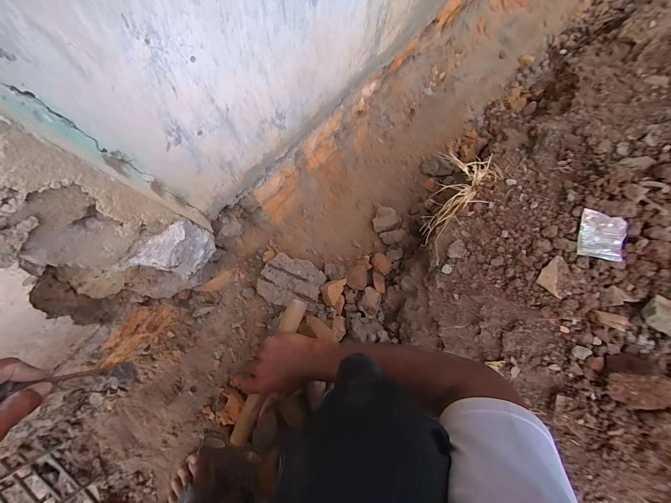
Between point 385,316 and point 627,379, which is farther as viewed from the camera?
point 385,316

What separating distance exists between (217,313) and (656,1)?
4.392 ft

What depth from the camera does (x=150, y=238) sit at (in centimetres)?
35.1

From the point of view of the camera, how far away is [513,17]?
947mm

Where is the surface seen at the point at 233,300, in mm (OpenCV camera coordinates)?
(-247, 118, 723)

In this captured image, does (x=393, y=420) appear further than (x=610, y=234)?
No

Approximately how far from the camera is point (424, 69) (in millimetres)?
854

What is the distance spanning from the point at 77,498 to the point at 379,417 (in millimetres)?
787

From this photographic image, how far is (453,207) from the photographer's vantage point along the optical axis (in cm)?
57.0

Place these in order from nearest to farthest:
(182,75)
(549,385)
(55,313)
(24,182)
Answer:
1. (24,182)
2. (182,75)
3. (55,313)
4. (549,385)

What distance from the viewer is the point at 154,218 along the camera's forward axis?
1.055ft

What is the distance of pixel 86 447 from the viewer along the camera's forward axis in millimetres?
664

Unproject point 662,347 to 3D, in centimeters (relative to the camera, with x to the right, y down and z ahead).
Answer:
(46.2, 13.6, 42.2)

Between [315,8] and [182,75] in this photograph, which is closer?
[182,75]

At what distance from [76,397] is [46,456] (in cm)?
16.5

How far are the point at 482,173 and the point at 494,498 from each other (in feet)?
1.75

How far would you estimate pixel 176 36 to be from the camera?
255mm

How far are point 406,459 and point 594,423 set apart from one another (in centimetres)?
35.0

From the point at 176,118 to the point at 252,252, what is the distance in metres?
0.45

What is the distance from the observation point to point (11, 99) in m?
0.20

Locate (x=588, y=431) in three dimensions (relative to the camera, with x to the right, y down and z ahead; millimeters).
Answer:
(350, 249, 412)

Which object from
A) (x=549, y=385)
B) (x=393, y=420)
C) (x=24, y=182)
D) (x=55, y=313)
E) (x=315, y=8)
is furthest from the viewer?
(x=549, y=385)

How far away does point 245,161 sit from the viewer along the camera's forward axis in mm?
481
